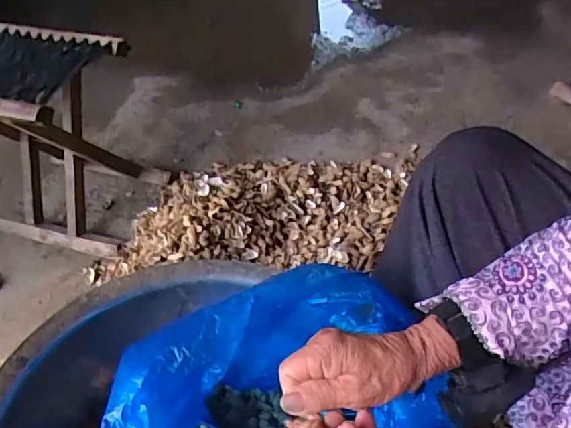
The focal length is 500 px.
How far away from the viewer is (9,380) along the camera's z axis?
0.517 m

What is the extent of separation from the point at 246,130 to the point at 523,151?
810 mm

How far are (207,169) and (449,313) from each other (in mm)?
809

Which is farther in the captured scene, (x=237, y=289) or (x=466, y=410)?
(x=237, y=289)

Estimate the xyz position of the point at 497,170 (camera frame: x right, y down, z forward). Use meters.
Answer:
(0.186, -0.037, 0.439)

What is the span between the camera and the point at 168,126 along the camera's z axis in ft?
4.130

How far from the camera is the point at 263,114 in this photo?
3.961 feet

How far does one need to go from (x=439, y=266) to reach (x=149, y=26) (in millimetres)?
1503

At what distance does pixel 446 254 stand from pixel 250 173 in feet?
2.056

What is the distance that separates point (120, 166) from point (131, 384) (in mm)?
691

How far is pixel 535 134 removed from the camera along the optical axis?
1.102 m

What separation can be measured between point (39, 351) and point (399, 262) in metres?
0.417

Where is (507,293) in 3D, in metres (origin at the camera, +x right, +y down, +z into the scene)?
(0.171, 0.061, 0.376)

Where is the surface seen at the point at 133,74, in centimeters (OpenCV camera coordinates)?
(-38.3, -34.6, 132.6)

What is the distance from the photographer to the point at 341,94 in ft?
3.928

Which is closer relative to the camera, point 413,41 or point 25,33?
point 25,33

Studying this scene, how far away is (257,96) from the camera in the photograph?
1.273 metres

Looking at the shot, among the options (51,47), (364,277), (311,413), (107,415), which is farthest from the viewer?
(51,47)

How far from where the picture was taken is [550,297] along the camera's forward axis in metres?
0.365

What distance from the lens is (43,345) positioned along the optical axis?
1.811 ft

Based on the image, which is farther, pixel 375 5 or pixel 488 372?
pixel 375 5

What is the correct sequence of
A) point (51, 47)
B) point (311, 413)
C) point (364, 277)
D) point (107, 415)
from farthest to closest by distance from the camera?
point (51, 47)
point (364, 277)
point (107, 415)
point (311, 413)

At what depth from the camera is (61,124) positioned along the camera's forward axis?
93.2 cm
